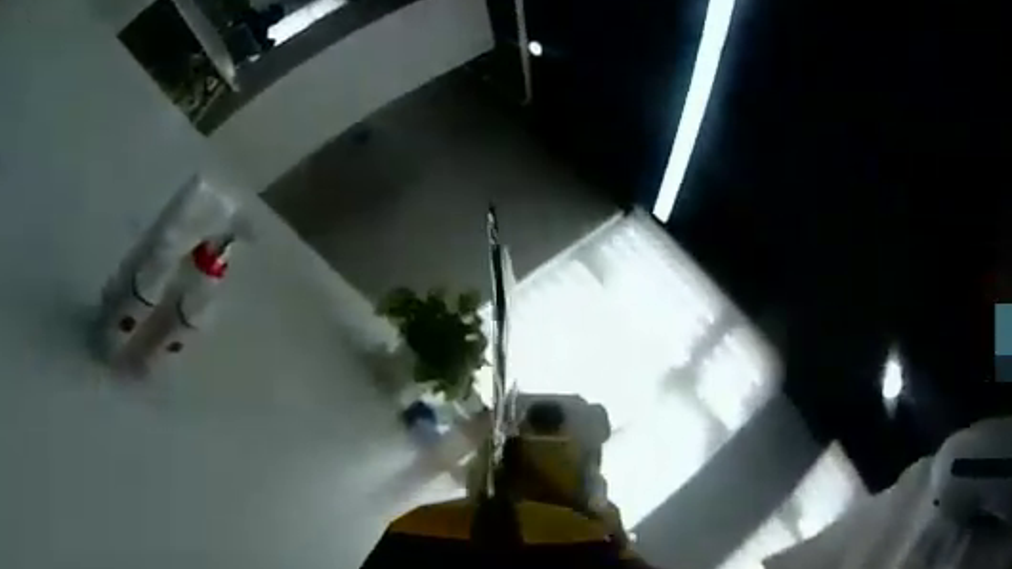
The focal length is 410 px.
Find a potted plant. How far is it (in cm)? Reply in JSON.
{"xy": [436, 323], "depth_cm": 117.4}
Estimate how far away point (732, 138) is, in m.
1.93
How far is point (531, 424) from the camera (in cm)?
27.1
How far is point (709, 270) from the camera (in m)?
2.63
